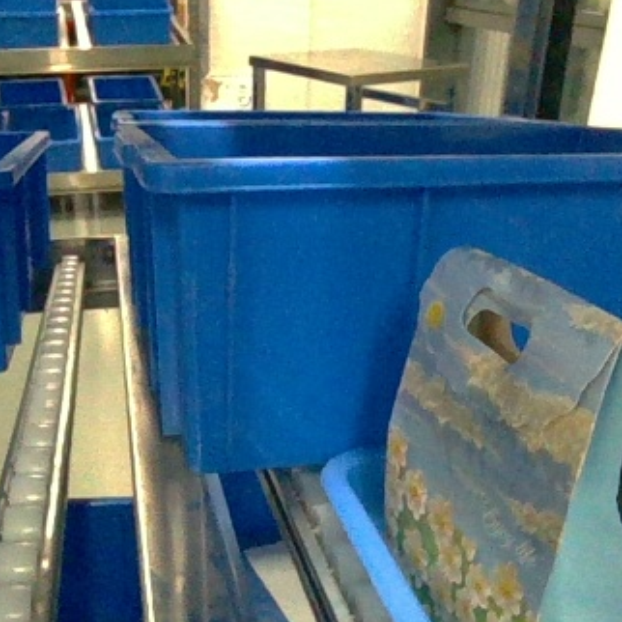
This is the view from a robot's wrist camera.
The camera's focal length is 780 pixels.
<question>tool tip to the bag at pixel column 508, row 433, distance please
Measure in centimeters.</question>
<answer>about 19.6cm</answer>
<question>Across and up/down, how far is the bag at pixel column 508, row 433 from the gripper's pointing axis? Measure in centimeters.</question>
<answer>8.6cm to the right, 11.2cm down</answer>
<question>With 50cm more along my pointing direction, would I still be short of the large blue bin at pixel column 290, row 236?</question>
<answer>no</answer>
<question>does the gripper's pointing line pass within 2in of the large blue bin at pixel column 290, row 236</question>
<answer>no</answer>
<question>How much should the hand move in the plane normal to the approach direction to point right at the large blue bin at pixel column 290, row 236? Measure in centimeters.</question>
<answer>1.7cm to the right, 10.3cm down</answer>
